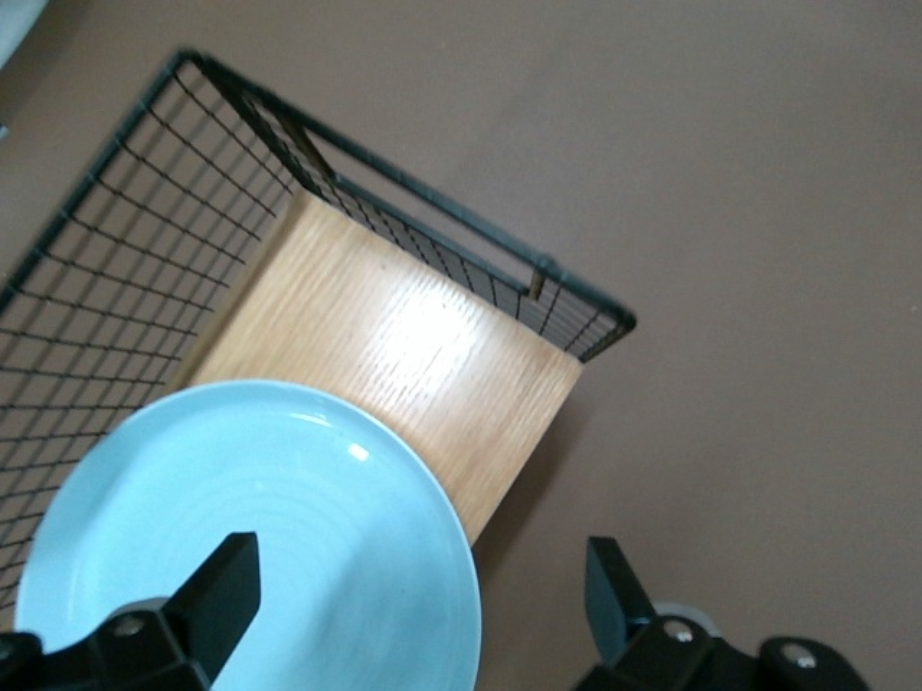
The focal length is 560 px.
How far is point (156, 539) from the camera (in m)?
0.24
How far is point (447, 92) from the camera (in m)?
0.43
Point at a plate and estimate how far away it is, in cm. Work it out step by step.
Location: (369, 605)
Edge pixels: (36, 535), (464, 535)
Span in pixels = 464 - 36 = 428 px
Real span ≈ 17.5 cm
Depth = focal length * real span / span in pixels = 560 * 17.5 / 428 = 22.9 cm
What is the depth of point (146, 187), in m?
0.44
